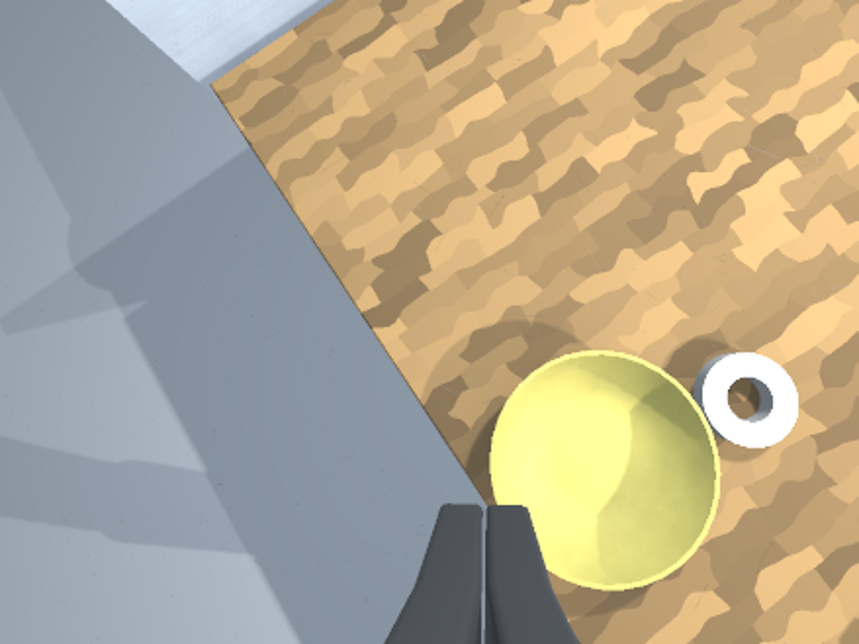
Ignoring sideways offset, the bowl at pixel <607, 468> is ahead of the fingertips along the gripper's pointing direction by 26cm.
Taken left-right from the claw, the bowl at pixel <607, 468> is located 9cm right.
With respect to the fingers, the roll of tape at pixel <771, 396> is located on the right.
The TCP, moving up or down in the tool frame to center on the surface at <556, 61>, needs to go 21cm up.
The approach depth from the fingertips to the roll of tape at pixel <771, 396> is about 26cm.
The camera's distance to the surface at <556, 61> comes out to 44cm.
